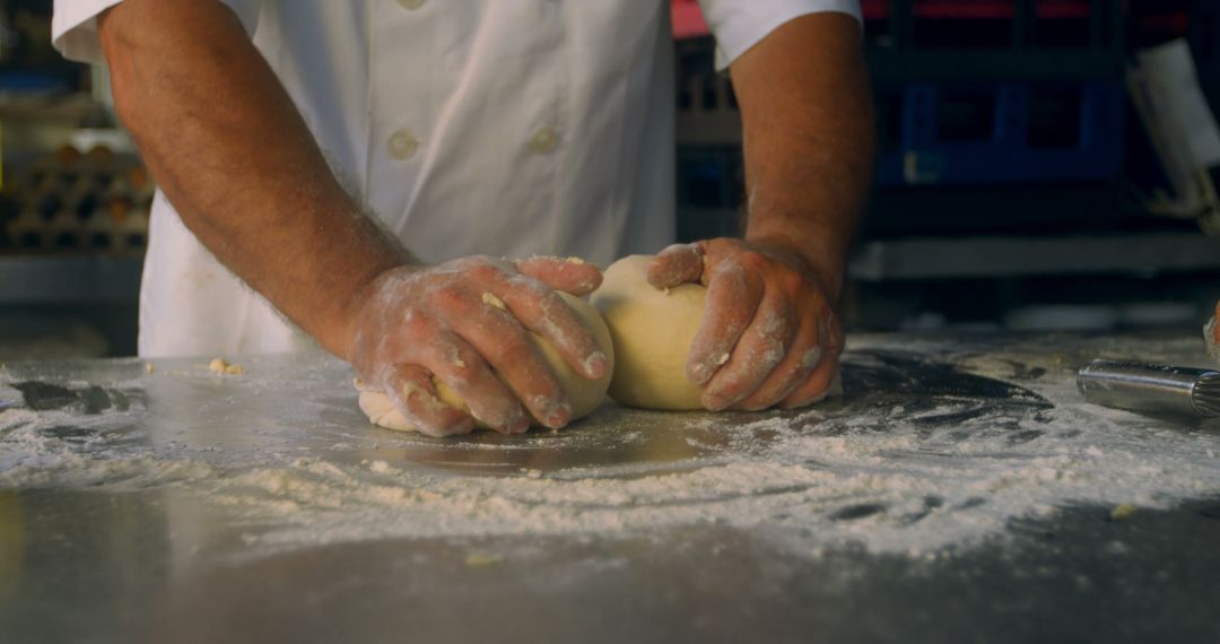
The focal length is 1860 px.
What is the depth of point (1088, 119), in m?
2.844
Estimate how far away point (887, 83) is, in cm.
274.2
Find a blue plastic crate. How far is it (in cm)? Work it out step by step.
Pixel: (1002, 133)
Opposite edges: (885, 138), (1122, 128)
Size in pixels = sqrt((1122 - 885)**2 + (138 - 128)**2) = 237 px
Physical size ~ 36.0 cm
Distance = focal length * physical size / size in pixels = 1860 * 36.0 / 237 = 282.5 cm
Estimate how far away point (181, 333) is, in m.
2.221
